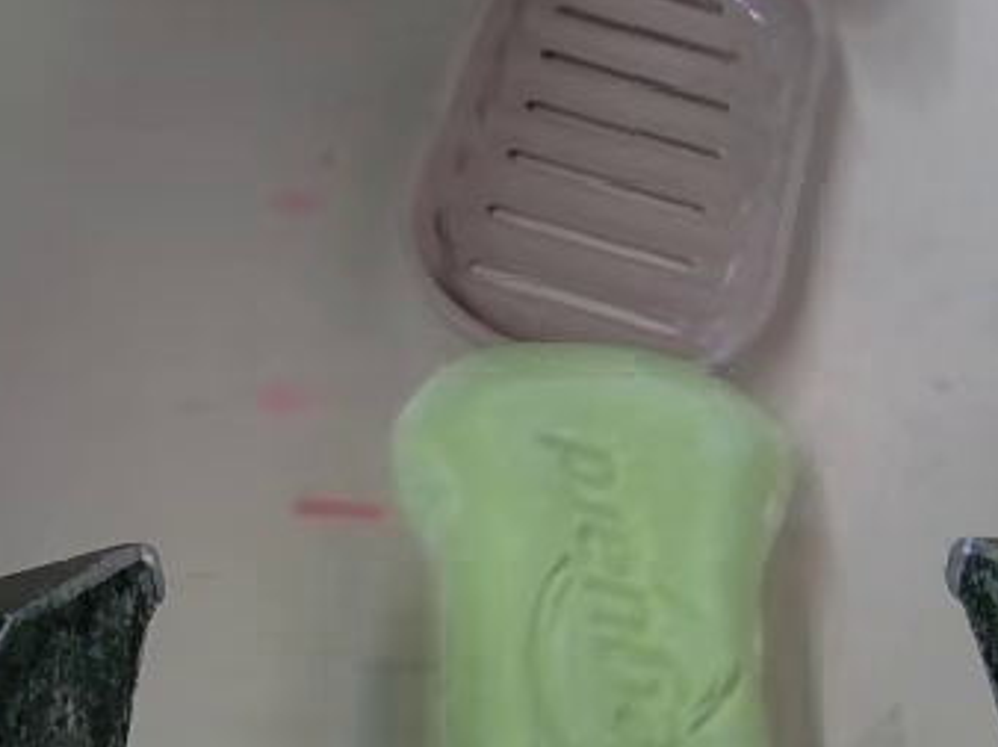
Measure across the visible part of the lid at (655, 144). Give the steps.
Real size ≈ 6.3 cm
Endpoints: (456, 88), (811, 189)
Size in the image = √((811 − 456)² + (189 − 88)²) = 369 px
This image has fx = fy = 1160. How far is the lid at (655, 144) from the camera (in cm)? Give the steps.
Distance from the camera = focal length × real size / size in the image = 1160 × 6.3 / 369 = 19.8 cm
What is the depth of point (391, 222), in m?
0.178
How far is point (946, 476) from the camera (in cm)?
16.9
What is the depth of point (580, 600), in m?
0.134
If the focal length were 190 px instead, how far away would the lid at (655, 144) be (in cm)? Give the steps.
Distance from the camera = focal length × real size / size in the image = 190 × 6.3 / 369 = 3.2 cm
